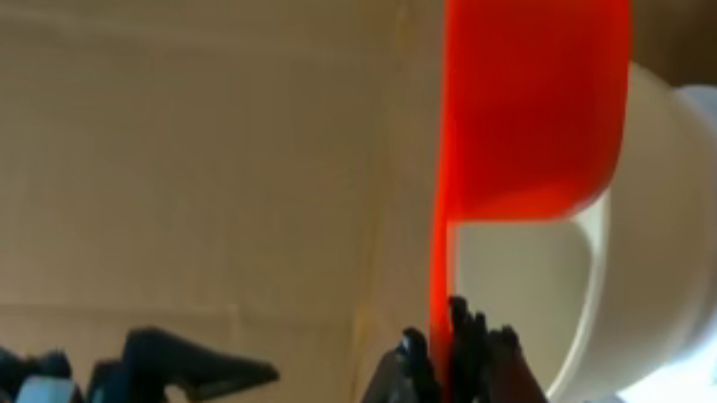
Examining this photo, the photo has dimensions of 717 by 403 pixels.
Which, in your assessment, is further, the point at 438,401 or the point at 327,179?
the point at 327,179

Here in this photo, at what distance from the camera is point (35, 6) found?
104.8 centimetres

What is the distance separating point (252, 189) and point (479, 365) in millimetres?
1064

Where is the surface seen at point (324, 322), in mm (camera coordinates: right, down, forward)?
(-46, 173, 1182)

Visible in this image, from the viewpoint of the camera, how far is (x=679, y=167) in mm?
285

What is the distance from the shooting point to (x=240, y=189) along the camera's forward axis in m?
1.132

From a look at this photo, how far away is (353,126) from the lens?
1.139 metres

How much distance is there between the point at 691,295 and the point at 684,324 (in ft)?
0.042

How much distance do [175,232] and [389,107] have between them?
1.146ft

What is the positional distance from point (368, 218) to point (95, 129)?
39.7 centimetres

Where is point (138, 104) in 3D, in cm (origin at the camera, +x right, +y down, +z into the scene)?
(-29.7, -13.4, 109.1)

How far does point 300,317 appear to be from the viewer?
46.29 inches

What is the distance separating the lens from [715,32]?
0.373 meters

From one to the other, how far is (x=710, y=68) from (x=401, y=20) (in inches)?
30.45

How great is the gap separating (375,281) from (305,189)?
0.165m

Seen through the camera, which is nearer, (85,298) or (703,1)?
(703,1)

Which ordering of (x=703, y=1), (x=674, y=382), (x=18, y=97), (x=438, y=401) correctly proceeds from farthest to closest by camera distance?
(x=18, y=97)
(x=703, y=1)
(x=674, y=382)
(x=438, y=401)

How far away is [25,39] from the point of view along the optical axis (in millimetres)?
1054

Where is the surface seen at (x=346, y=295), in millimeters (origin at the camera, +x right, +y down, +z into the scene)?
(-14, 135, 1179)

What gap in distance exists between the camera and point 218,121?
1.111m

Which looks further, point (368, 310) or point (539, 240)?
point (368, 310)

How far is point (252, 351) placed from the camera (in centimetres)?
117.8

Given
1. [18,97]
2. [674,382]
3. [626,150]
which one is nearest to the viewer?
[626,150]
